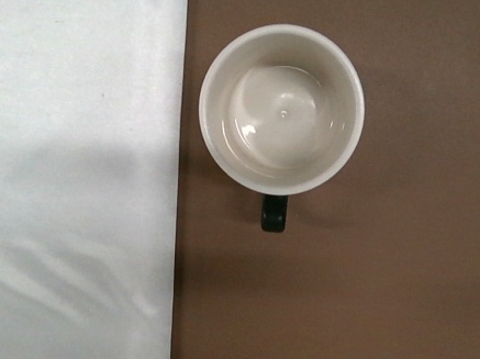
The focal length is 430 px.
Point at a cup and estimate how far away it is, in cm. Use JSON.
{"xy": [282, 96], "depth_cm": 32.1}
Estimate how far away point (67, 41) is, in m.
0.321
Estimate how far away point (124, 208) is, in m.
0.346
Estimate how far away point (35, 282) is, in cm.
36.3
